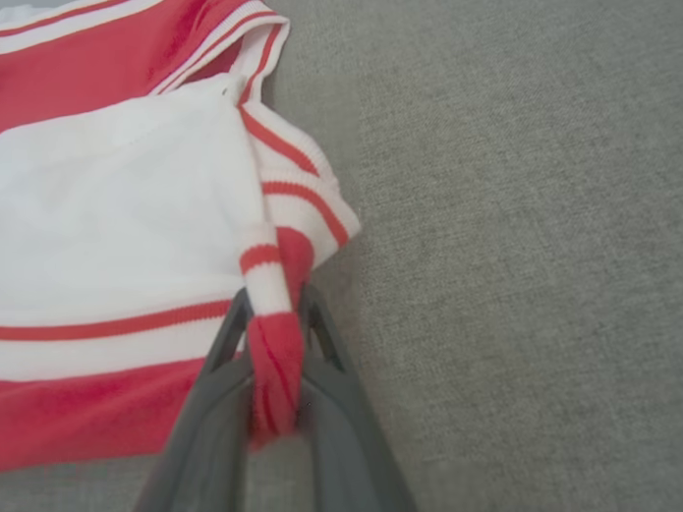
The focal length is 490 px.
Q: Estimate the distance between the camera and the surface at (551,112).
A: 14.6 centimetres
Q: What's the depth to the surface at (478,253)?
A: 13.0 centimetres
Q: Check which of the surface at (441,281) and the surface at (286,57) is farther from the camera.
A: The surface at (286,57)
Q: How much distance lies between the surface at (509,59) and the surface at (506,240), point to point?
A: 6.8 centimetres
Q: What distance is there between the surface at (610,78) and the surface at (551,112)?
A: 2.1 centimetres
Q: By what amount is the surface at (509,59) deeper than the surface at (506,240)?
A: 3.1 centimetres
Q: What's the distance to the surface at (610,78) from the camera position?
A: 14.7 centimetres
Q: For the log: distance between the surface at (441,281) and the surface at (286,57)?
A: 11.5 centimetres
